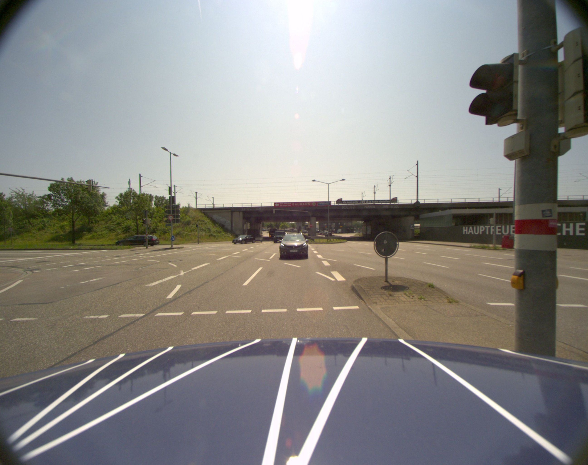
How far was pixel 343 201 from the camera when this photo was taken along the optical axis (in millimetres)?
42061

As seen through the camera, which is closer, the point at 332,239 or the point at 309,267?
the point at 309,267

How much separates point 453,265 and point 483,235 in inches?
890

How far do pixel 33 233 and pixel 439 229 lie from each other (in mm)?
77023

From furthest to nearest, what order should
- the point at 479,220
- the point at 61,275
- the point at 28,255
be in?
the point at 479,220 > the point at 28,255 > the point at 61,275

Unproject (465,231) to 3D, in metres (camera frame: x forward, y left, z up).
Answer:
(28.91, -23.80, 0.54)

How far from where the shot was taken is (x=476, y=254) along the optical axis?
631 inches

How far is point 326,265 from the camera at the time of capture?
1024 centimetres

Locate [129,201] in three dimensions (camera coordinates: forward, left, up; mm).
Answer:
(29831, 23894, 4757)

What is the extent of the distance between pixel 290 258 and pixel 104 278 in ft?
29.5

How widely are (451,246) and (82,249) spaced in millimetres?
41320

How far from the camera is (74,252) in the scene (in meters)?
20.3

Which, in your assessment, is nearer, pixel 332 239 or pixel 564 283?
pixel 564 283

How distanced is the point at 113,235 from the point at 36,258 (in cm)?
2552

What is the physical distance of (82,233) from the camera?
3895cm

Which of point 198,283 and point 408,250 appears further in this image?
point 408,250

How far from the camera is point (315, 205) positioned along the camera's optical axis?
43.0 m

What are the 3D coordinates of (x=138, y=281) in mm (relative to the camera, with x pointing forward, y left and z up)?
(7799, 5910, -1773)

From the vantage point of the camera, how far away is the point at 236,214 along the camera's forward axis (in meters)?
45.4

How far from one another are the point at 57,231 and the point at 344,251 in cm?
5700

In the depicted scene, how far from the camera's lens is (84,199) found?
31.9m

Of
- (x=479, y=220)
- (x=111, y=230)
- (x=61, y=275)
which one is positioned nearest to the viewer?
(x=61, y=275)

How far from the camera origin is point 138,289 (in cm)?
667
